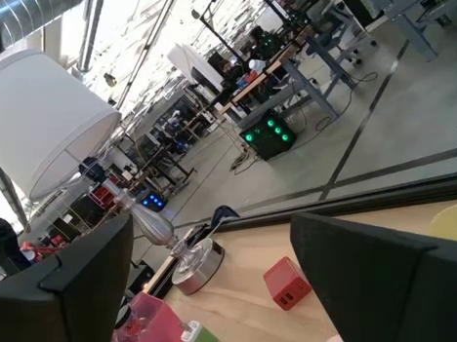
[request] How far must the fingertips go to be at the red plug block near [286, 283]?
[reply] 327 millimetres
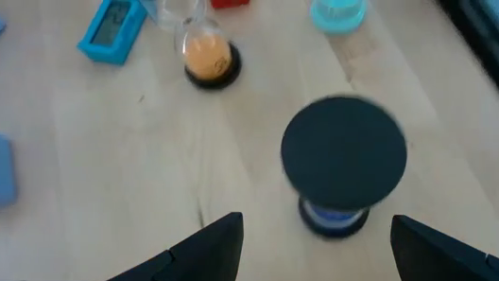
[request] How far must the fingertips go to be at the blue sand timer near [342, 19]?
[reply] 191 millimetres
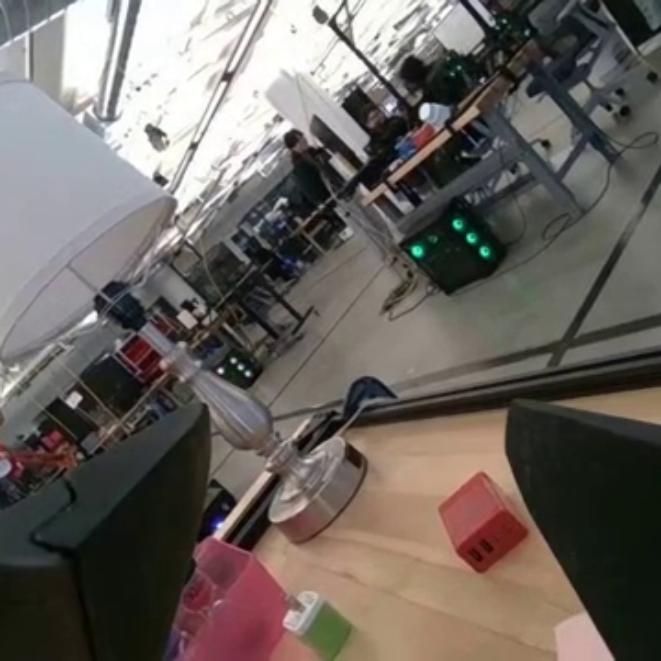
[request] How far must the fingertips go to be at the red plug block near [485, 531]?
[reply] 324 millimetres
